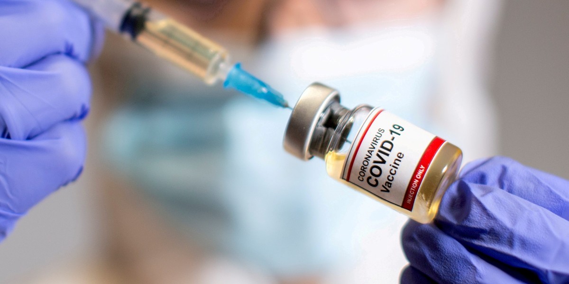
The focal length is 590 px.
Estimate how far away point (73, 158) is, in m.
0.190
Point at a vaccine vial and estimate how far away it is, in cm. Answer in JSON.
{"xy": [373, 151], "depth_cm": 15.6}
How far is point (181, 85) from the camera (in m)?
0.234
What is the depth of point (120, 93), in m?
0.243
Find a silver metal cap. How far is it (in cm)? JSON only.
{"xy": [307, 119], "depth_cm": 16.6}
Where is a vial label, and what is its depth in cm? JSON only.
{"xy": [390, 158], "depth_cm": 15.5}
